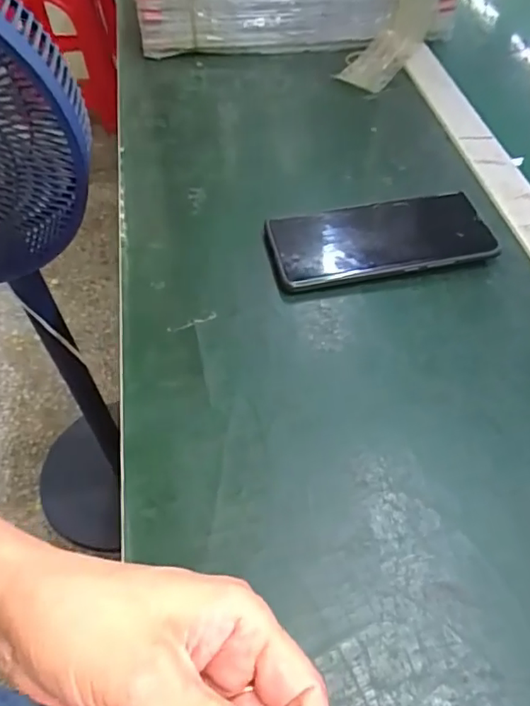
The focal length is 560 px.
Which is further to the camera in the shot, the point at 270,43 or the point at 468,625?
the point at 270,43

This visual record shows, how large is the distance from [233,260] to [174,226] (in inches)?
2.43

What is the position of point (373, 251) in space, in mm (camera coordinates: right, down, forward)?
(79, -73, 400)

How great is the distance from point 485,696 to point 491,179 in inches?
15.29

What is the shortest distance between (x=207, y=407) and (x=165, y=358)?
1.88 inches

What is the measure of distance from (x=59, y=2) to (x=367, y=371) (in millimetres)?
1619

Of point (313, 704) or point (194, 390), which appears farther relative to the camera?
point (194, 390)

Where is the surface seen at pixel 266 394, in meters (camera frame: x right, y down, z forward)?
(0.001, 0.025, 0.336)

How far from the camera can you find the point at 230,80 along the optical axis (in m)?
0.582

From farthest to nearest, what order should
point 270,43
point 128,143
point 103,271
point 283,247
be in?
1. point 103,271
2. point 270,43
3. point 128,143
4. point 283,247

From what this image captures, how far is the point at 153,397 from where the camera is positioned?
0.341 metres

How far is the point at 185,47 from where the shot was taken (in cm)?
58.7

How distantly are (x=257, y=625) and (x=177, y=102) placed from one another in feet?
1.606

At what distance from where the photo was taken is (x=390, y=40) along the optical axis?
1.931 feet

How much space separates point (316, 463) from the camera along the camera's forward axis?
306 mm

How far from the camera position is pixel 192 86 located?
56.8cm

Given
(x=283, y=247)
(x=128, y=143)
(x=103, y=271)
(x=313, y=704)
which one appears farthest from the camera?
(x=103, y=271)

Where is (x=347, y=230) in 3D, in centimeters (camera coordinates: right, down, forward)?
(6.2, -9.1, 41.5)

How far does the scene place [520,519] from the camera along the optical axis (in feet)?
0.931

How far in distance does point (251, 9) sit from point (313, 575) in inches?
21.46

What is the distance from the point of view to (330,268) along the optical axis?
0.392 meters

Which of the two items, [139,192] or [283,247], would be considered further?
[139,192]

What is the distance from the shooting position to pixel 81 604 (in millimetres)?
197
